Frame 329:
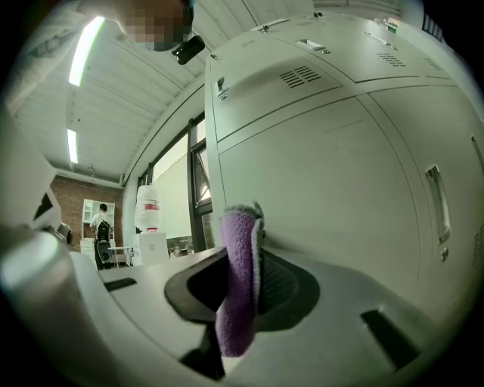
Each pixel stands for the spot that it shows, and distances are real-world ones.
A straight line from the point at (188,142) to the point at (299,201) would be seventy inches long.
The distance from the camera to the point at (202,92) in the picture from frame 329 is fifty-two inches.
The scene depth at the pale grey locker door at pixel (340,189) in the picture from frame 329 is four inches.
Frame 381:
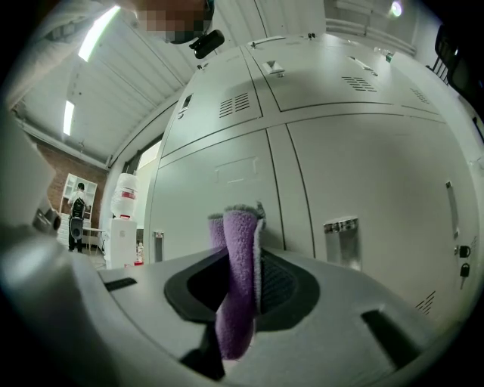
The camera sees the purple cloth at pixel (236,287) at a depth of three inches.
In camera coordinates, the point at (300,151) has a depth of five inches.
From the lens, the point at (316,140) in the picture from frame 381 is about five inches away.
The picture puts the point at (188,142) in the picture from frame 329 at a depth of fifty-nine inches.
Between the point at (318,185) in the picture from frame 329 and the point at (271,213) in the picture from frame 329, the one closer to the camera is the point at (318,185) in the picture from frame 329.
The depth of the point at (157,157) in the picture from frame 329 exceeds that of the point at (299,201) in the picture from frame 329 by eighty-five inches.
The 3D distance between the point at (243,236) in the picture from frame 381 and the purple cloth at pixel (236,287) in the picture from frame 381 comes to two inches.
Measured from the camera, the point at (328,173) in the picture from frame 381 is five inches away.
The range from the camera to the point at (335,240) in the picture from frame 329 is four inches.
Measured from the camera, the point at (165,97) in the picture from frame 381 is fifty-seven inches away.
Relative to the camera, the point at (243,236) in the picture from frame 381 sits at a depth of three inches.
